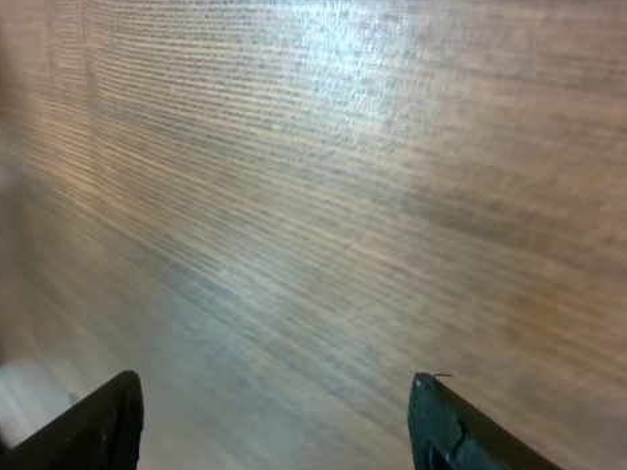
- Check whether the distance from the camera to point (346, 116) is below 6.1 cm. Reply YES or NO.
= NO
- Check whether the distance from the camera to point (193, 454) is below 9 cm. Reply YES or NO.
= NO
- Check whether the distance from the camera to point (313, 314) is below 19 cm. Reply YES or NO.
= YES
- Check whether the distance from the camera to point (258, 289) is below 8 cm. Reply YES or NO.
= NO
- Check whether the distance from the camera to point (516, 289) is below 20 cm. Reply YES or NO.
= YES
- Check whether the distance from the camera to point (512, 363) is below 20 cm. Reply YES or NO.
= YES
